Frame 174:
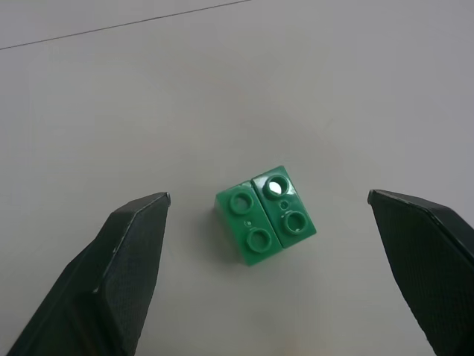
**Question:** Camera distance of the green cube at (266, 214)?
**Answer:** Approx. 13.5 cm

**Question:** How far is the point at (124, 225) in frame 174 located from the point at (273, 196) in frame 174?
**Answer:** Approx. 7.7 cm

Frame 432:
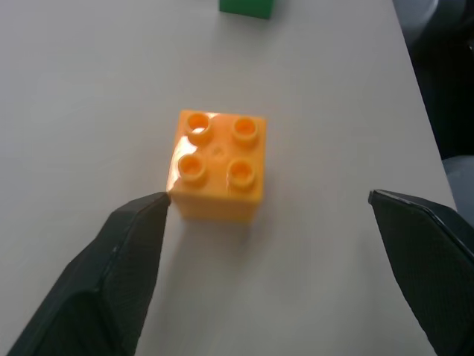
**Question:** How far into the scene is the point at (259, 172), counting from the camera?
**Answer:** Approx. 10.2 cm

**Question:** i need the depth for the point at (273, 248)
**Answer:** Approx. 12.2 cm

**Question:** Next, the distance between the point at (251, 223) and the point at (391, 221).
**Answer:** Approx. 5.4 cm

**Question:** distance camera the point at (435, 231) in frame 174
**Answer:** Approx. 6.8 cm

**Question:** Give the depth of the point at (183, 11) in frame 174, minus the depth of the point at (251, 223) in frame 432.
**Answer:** 7.1 cm

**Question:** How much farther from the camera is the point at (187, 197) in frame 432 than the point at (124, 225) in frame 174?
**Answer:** 3.4 cm

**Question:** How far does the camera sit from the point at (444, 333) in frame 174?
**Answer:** Approx. 6.6 cm

